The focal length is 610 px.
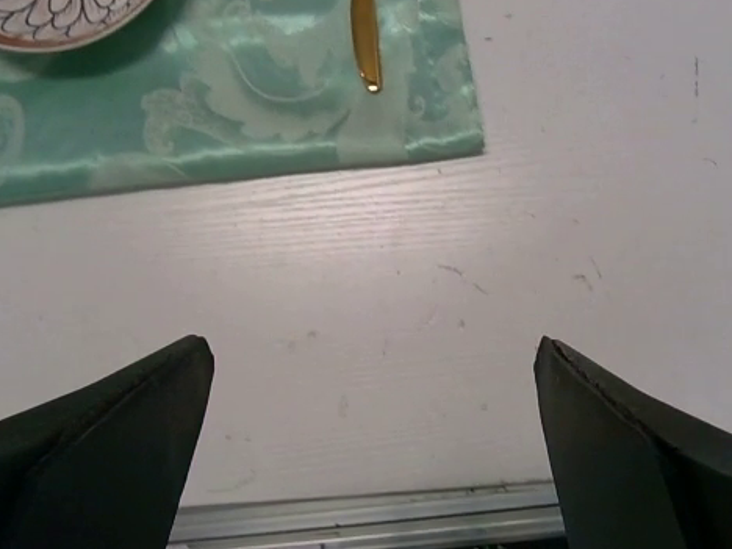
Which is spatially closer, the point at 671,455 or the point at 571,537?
the point at 671,455

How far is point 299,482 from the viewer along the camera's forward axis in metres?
0.40

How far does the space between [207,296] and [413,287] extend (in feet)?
0.46

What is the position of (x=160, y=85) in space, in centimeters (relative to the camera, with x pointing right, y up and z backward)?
(-14.2, 13.1, -43.2)

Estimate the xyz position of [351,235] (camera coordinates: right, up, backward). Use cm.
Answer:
(-1.0, 2.6, -41.5)

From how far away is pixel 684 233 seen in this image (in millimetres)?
392

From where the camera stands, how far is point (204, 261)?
0.42 meters

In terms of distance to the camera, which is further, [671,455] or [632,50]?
[632,50]

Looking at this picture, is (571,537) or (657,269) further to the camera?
(657,269)

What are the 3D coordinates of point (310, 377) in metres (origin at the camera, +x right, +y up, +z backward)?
(-0.037, -0.069, -0.409)

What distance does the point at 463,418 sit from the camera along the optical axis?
15.61 inches

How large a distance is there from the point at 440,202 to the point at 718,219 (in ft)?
0.60

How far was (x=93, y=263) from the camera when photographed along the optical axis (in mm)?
432

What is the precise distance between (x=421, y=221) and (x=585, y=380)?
303 mm

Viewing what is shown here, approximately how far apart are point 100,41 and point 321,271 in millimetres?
226

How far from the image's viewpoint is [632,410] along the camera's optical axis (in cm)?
9.7

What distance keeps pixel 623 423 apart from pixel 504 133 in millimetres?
343

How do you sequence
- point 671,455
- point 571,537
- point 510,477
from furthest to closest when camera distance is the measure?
point 510,477
point 571,537
point 671,455

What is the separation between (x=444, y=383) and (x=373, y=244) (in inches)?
4.09

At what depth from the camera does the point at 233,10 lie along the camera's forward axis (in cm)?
43.4

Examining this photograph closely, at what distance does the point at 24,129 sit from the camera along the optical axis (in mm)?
434

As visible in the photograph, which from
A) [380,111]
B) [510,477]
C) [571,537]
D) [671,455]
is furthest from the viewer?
[380,111]

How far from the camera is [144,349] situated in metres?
0.42
